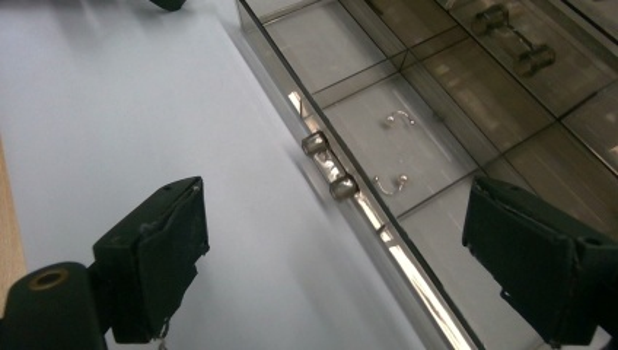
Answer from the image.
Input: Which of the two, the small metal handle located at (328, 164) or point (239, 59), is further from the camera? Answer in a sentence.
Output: Point (239, 59) is deeper.
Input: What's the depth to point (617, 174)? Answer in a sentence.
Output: It's roughly 15.9 cm from the lens.
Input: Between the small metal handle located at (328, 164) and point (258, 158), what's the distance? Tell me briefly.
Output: Roughly 3.7 cm in a straight line.
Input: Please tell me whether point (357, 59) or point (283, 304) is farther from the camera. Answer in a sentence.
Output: Point (357, 59) is the more distant one.
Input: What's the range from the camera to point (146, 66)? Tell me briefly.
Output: 18.3 cm.
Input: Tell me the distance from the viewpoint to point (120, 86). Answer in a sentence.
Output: I'd say 17.7 cm.
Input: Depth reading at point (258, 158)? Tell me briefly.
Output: 16.3 cm, roughly.
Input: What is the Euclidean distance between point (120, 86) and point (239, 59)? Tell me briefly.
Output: Looks like 6.9 cm.
